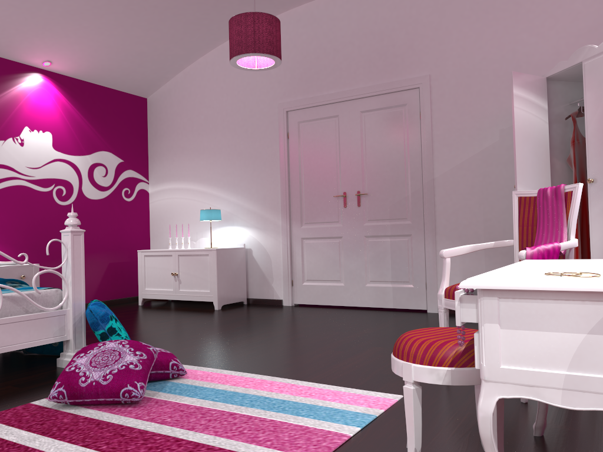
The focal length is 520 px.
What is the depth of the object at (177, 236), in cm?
583.4
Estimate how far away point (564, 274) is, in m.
1.123
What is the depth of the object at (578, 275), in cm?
107.2
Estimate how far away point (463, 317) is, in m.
1.187
